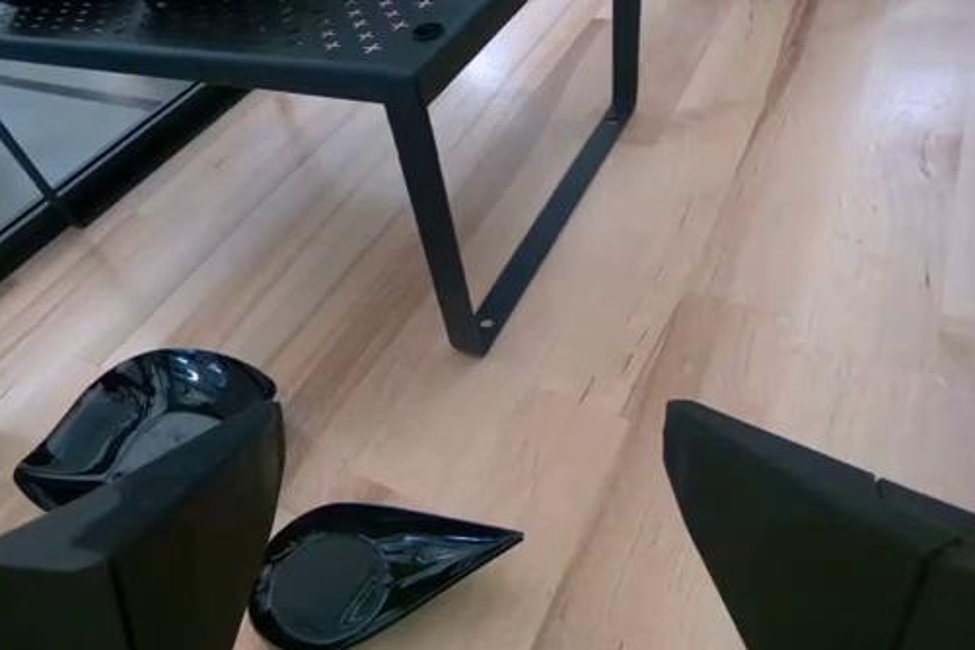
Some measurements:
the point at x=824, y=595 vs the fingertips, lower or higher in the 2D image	lower
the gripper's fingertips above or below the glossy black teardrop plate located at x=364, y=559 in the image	above
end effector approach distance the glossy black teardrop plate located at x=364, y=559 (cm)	8
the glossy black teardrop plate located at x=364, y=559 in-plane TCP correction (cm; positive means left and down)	(3, 10)
